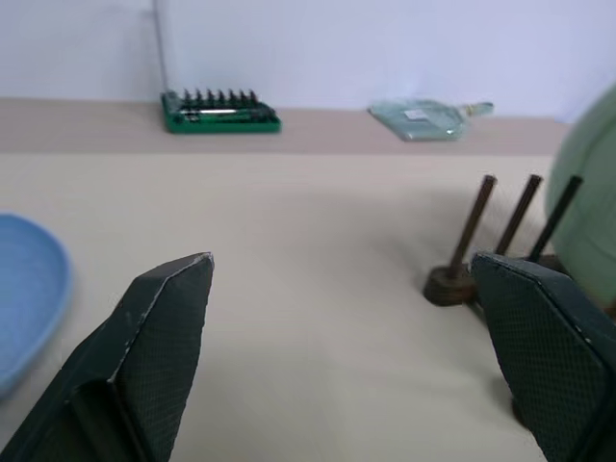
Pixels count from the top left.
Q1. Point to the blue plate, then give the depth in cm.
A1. x=24, y=299, 19.5cm

